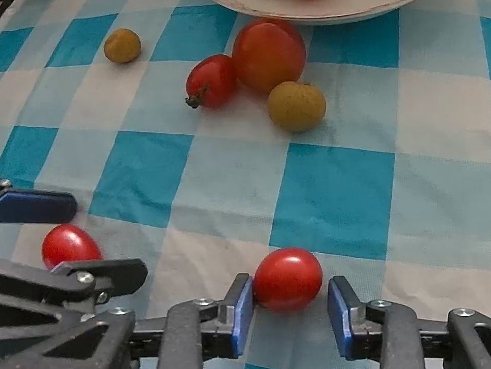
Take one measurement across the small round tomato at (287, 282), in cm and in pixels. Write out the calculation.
True size ≈ 2.4 cm
Endpoints: (287, 248), (287, 311)
Apparent size = 311 − 248 = 63 px
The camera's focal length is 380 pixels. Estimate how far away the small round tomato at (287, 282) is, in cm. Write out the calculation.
Distance = focal length × true size / apparent size = 380 × 2.4 / 63 = 14.5 cm
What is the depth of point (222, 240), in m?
0.189
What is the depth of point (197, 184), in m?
0.203
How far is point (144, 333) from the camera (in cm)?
8.6
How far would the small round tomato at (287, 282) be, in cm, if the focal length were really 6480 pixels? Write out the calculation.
Distance = focal length × true size / apparent size = 6480 × 2.4 / 63 = 246.9 cm
